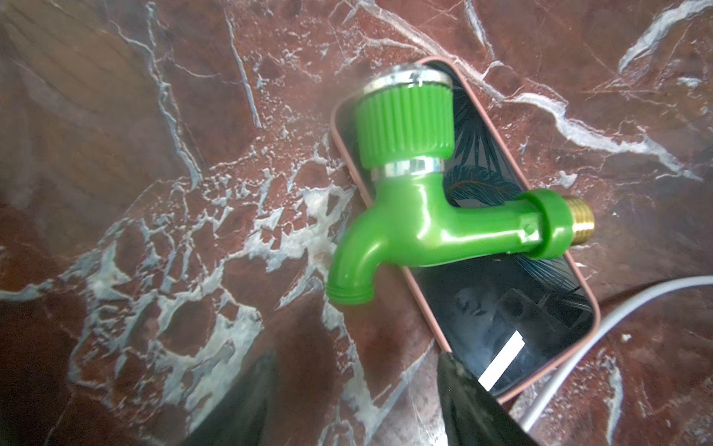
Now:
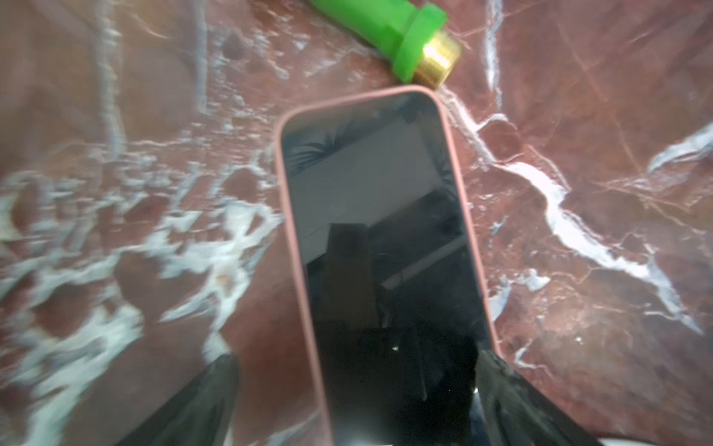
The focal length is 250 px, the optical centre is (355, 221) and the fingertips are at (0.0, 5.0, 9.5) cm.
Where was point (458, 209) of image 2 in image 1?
[492, 141]
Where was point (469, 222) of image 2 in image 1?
[505, 148]
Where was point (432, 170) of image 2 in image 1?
[456, 118]
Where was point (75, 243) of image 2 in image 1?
[180, 268]
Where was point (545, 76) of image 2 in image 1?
[520, 23]
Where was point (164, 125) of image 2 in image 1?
[230, 147]
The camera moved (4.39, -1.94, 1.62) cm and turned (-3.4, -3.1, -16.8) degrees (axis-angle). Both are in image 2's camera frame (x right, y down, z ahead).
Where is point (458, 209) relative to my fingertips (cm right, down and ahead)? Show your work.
Same point in image 1: (492, 141)
Lens distortion: small
Corrected for the turn = (492, 141) rotated by (3.4, 3.1, 16.8) degrees = (533, 169)
Parallax in x = 533 - 458 = 75 px
Pixels from centre = 533 - 355 = 178 px
Depth = (focal length * move right - pixels from centre * move ahead) / parallax = (250 * 4.39 - 178 * 1.62) / 75 = (1097.5 - 288.36) / 75 = 809.14 / 75 = 10.8 cm
Right of the camera = (x - centre x) * depth / focal length = (458 - 355) * 10.8 / 250 = 4.4 cm
Down from the camera = (y - centre y) * depth / focal length = (209 - 221) * 10.8 / 250 = -0.5 cm
Offset = (right, down, depth) - fingertips = (4.4, -0.5, 10.8) - (0.0, 5.0, 9.5) = (4.4, -5.5, 1.3) cm
Is that point where the fingertips would close? no
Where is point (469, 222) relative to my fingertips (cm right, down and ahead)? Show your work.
Same point in image 1: (505, 148)
Lens distortion: small
Corrected for the turn = (505, 148) rotated by (3.4, 3.1, 16.8) degrees = (544, 180)
Parallax in x = 544 - 469 = 75 px
Pixels from centre = 544 - 355 = 189 px
Depth = (focal length * move right - pixels from centre * move ahead) / parallax = (250 * 4.39 - 189 * 1.62) / 75 = (1097.5 - 306.18) / 75 = 791.32 / 75 = 10.6 cm
Right of the camera = (x - centre x) * depth / focal length = (469 - 355) * 10.6 / 250 = 4.8 cm
Down from the camera = (y - centre y) * depth / focal length = (222 - 221) * 10.6 / 250 = 0.0 cm
Offset = (right, down, depth) - fingertips = (4.8, 0.0, 10.6) - (0.0, 5.0, 9.5) = (4.8, -5.0, 1.1) cm
Is that point where the fingertips would close? no
